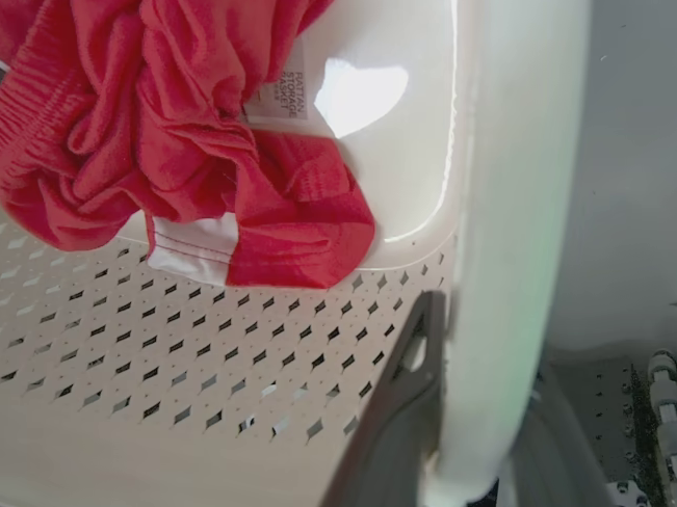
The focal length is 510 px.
Q1. What's the distance to the point at 112,192 from the camera position (millimeters)? A rough figure will do. Tell me briefly.
A1. Around 258 millimetres.

Q2. Could you estimate how far the point at 11,168 is from the camera (millimeters)? A rough figure will do. Tell me briefly.
A2. Roughly 253 millimetres.

Q3. How far does the point at 624,217 lie from the point of view of this shot (millimeters)? A rough figure will do. Tell me briefly.
A3. Looks like 359 millimetres.

Q4. Based on this photo, what's the distance between the point at 150,350 and the point at 11,168 (millimeters)? A rough figure will do. Tell me briefly.
A4. ~100 millimetres

Q5. Which is farther out, the point at 675,8 or the point at 129,340? Answer in a sentence.
A5. The point at 675,8 lies farther out.

Q6. what depth is the point at 150,350 at
Answer in millimeters. A rough figure will do. Answer in a sentence.
A6. The depth is 235 millimetres.

Q7. i need the depth for the point at 70,166
Answer in millimeters. A rough figure will do. Answer in a sentence.
A7. I'd estimate 257 millimetres.

